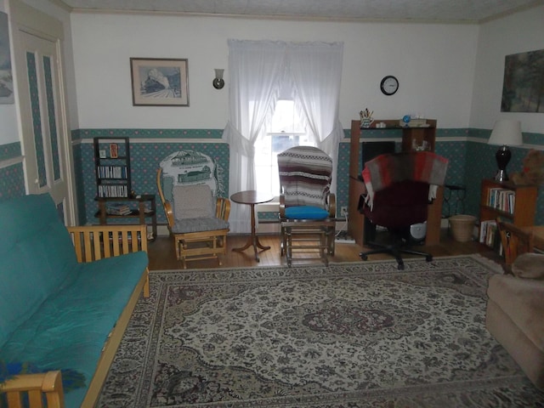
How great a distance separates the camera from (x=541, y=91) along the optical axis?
4.56 m

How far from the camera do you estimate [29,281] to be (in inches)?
107

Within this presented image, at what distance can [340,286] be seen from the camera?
4.12m

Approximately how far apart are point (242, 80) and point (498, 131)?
2.93m

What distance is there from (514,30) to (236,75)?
3.18 meters

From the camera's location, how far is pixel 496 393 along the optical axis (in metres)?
2.61

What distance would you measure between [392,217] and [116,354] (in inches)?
112

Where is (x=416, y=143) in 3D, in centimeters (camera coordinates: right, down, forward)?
(181, -76, 554)

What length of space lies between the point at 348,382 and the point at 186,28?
4313mm

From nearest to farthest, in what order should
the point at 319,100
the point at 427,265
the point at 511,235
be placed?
the point at 511,235
the point at 427,265
the point at 319,100

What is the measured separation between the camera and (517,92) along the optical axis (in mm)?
4930

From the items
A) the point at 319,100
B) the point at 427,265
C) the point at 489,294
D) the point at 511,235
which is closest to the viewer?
the point at 489,294

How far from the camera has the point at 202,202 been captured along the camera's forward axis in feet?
16.4

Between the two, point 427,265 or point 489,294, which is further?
point 427,265

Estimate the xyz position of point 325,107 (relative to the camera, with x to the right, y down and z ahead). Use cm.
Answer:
(66, -120, 554)

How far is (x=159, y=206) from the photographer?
5.67 meters

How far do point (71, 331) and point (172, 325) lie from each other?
1048mm

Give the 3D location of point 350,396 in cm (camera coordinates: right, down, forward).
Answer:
(46, 112, 258)

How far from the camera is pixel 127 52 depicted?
5.23 metres

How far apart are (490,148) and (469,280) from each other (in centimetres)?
200

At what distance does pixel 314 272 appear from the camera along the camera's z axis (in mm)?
4484

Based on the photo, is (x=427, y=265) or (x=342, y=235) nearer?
(x=427, y=265)

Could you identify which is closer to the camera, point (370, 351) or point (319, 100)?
point (370, 351)
